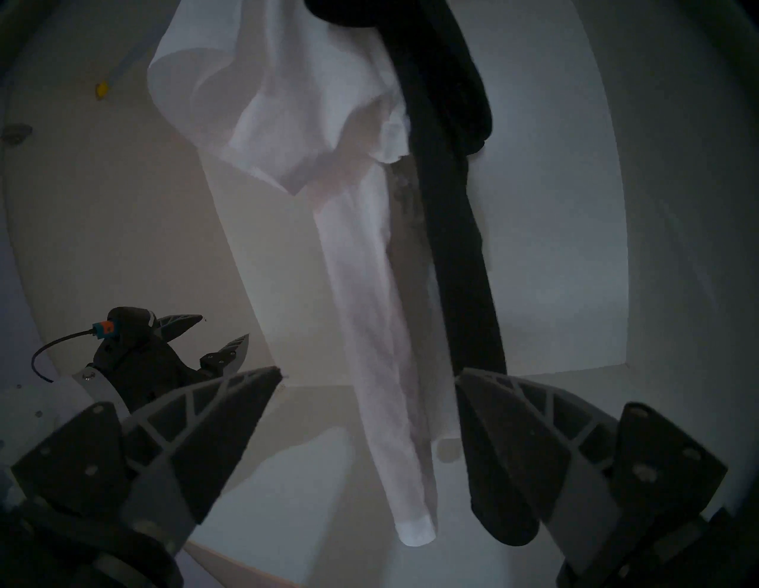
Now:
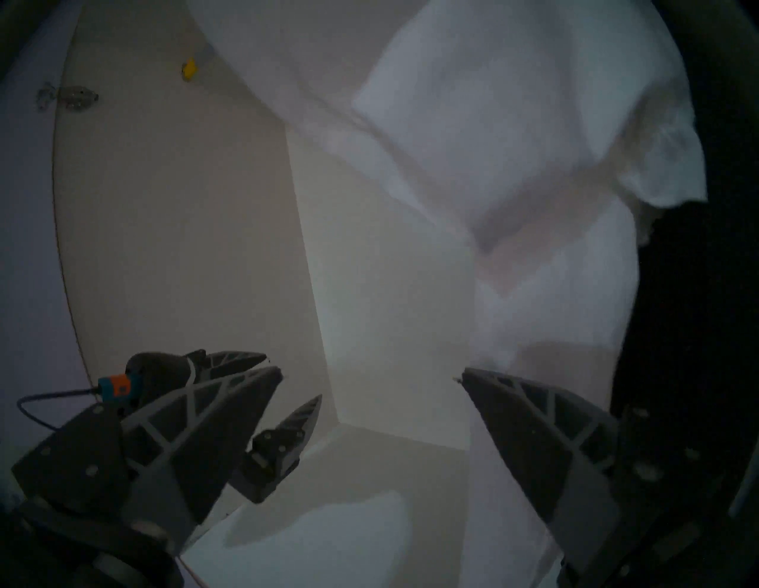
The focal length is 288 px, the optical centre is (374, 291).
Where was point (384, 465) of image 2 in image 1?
[328, 409]
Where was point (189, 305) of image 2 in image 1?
[128, 298]
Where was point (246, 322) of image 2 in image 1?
[182, 306]
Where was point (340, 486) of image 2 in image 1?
[292, 433]
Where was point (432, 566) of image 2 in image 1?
[372, 474]
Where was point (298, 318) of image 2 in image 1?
[229, 298]
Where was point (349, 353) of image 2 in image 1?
[282, 321]
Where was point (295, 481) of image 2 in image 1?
[253, 439]
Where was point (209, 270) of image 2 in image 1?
[141, 265]
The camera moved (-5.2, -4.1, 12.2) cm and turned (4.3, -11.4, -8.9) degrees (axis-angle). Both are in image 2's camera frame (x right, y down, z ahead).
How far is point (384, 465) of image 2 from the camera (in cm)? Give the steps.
In image 1: (328, 409)
Lens distortion: too large to triangulate
Depth: about 66.7 cm
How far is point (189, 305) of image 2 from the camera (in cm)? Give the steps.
In image 1: (128, 298)
Lens distortion: too large to triangulate
Depth: about 53.0 cm
